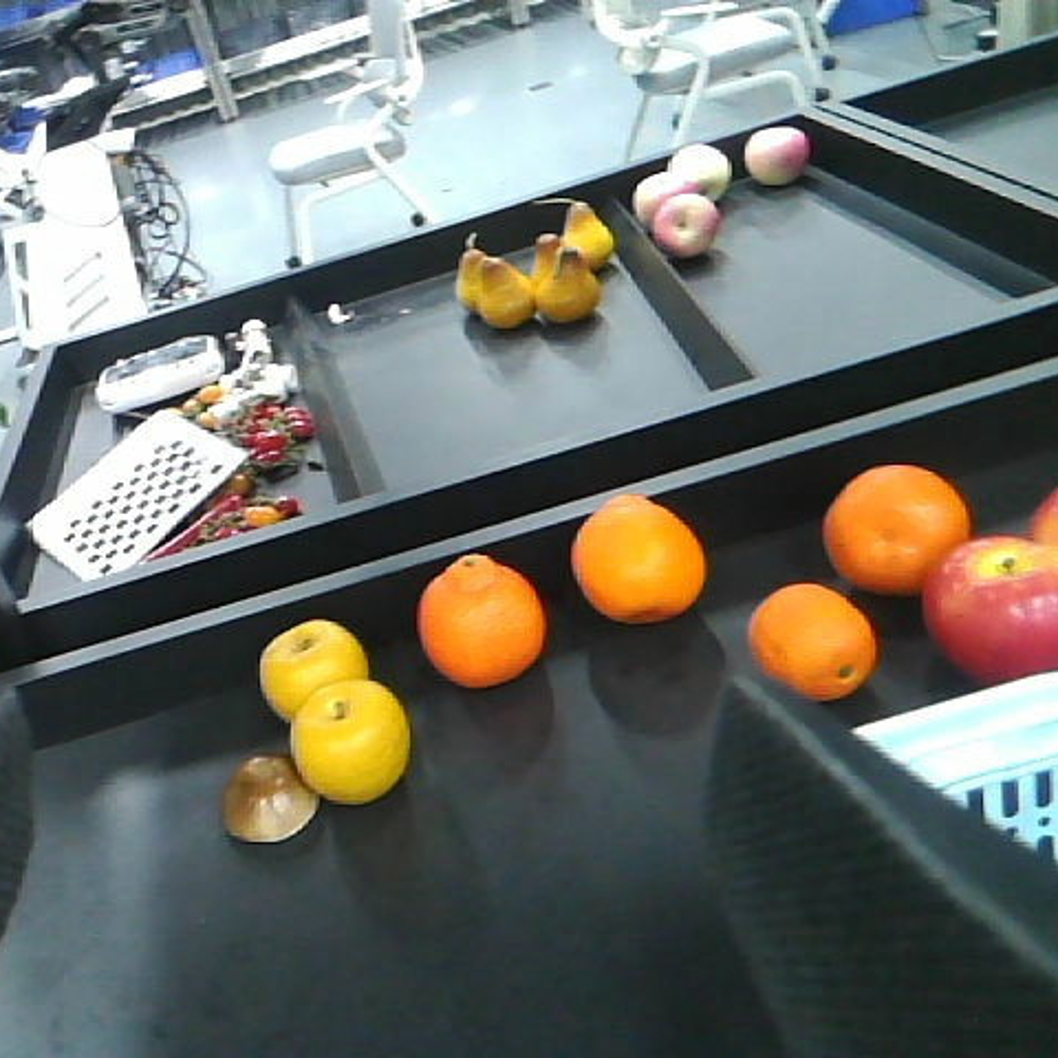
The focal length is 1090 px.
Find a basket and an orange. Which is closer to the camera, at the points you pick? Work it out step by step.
Basket: pixel (1012, 748), depth ~ 49.1 cm
Orange: pixel (900, 516), depth ~ 73.9 cm
Compare the depths: 49.1 < 73.9
Closer: basket
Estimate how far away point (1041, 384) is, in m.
0.845
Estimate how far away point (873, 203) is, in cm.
136.7
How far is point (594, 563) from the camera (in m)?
0.799
